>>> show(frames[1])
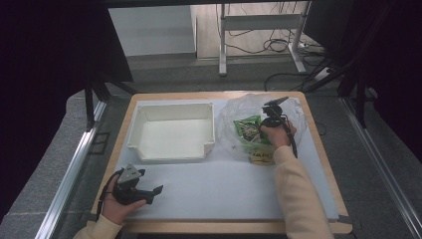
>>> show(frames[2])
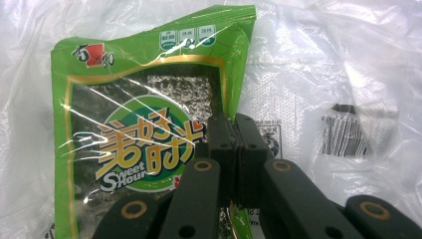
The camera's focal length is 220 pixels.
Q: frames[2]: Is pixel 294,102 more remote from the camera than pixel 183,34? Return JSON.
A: {"result": true}
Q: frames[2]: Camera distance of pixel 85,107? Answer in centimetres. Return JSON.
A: {"result_cm": 9.3}
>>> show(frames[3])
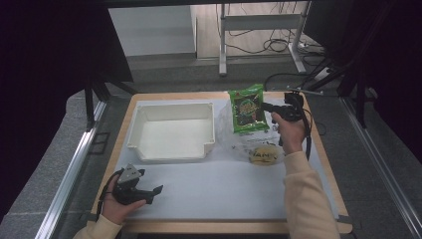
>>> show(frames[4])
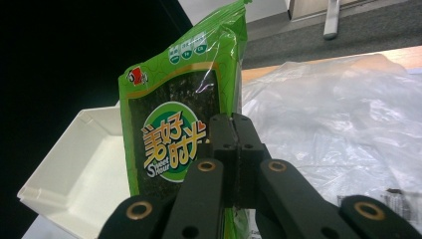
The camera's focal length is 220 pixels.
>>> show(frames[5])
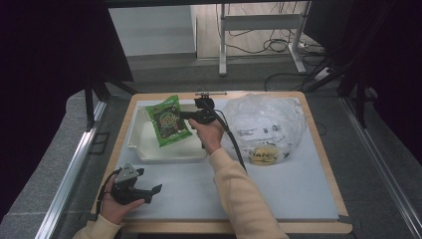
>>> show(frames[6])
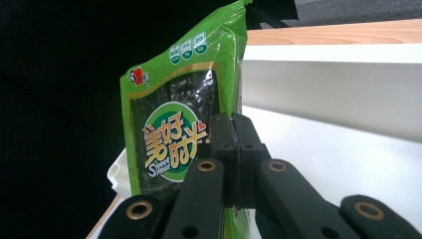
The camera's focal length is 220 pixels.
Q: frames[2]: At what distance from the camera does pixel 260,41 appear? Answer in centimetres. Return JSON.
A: {"result_cm": 12.6}
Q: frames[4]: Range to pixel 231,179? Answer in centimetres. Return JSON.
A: {"result_cm": 8.1}
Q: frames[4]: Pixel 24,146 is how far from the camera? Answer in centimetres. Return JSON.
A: {"result_cm": 98.4}
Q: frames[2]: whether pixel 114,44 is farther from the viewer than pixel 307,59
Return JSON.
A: {"result": false}
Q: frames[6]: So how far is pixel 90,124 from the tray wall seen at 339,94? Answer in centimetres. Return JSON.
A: {"result_cm": 99.1}
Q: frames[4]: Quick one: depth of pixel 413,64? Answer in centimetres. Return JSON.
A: {"result_cm": 28.5}
